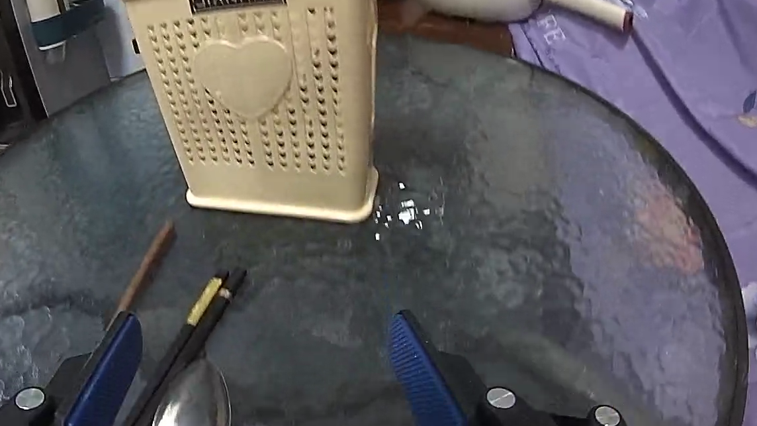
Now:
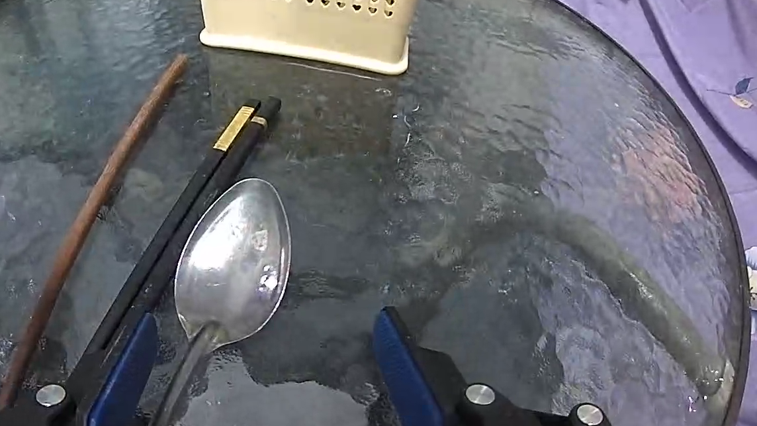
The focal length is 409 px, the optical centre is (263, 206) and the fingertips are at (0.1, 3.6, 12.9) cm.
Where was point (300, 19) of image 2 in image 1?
[266, 181]
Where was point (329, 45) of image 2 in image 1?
[295, 201]
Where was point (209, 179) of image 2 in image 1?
[181, 350]
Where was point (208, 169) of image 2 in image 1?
[181, 341]
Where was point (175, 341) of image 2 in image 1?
out of view
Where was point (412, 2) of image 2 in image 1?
[364, 153]
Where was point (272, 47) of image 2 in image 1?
[247, 206]
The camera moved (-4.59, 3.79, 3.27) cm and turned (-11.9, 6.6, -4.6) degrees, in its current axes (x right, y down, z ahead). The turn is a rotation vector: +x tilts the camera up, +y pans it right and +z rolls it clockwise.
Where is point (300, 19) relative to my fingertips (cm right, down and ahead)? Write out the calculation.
In image 1: (266, 181)
Lens distortion: small
Corrected for the turn = (266, 181) rotated by (11.9, -6.6, 4.6) degrees = (223, 91)
Parallax in x = 223 - 300 = -77 px
Pixels from centre = 223 - 263 = -40 px
Depth = (focal length · move right - pixels from centre · move ahead) / parallax = (409 · (-4.59) - (-40) · 3.27) / (-77) = (-1877.31 - (-130.8)) / (-77) = -1746.51 / (-77) = 22.7 cm
Right of the camera ≈ 2.2 cm
Down from the camera ≈ -11.3 cm
From the fingertips = (right, down, depth) - fingertips = (2.2, -11.3, 22.7) - (0.1, 3.6, 12.9) = (2.1, -14.9, 9.8) cm
If I closed now, would that point be between the fingertips? no
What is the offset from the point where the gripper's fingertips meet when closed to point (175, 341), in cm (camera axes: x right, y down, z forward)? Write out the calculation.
In image 1: out of view, so can't triangulate
Estimated depth ≈ 12.8 cm
Right of the camera ≈ -2.9 cm
Down from the camera ≈ 4.5 cm
From the fingertips = (right, down, depth) - fingertips = (-2.9, 4.5, 12.8) - (0.1, 3.6, 12.9) = (-3.0, 0.9, -0.1) cm
If I closed now, would that point be between the fingertips? maybe
